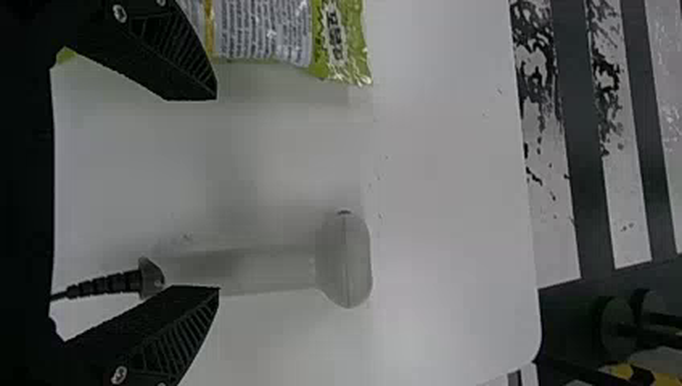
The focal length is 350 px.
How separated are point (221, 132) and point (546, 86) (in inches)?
73.68

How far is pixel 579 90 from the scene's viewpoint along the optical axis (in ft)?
6.077

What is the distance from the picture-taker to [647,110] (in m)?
2.184

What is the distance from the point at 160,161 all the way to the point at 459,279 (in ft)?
0.969

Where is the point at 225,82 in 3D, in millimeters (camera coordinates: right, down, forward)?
(-93, -84, 270)

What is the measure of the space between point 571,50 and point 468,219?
78.45 inches

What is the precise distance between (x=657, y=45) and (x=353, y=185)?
9.989ft

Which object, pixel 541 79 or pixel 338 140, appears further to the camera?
pixel 541 79

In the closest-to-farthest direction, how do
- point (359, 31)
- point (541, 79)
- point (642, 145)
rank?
1. point (359, 31)
2. point (541, 79)
3. point (642, 145)

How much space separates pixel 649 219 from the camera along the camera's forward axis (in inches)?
81.34

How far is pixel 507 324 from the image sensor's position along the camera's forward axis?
388mm

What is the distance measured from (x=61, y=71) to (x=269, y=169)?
14.7 cm

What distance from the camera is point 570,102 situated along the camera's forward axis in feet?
5.908

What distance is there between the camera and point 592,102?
74.95 inches

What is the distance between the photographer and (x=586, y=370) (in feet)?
3.795

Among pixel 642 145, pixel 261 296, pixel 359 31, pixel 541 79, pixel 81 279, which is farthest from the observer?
pixel 642 145

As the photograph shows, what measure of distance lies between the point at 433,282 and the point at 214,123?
24.8cm

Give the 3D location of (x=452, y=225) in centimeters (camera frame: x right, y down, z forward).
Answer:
(11.0, 3.6, 36.3)

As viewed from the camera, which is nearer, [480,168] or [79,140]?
[79,140]

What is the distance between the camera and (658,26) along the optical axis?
7.735 feet

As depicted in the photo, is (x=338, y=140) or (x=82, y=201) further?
(x=338, y=140)

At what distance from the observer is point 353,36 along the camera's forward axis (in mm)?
299

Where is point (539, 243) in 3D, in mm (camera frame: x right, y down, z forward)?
(880, 238, 1584)
